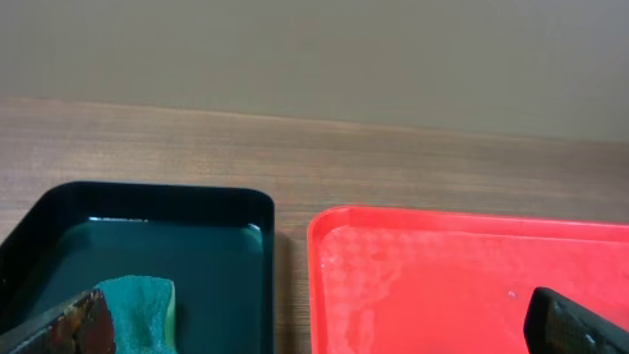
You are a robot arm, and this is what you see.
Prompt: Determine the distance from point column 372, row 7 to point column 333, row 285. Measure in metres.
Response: around 0.385 metres

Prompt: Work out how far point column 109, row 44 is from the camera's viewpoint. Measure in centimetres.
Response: around 54.3 centimetres

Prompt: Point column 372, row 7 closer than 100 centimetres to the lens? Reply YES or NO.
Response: YES

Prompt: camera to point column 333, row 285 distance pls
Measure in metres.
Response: around 0.333 metres

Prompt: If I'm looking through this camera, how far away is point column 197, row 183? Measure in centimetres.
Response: around 44.1 centimetres

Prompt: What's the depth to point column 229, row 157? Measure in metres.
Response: around 0.493 metres

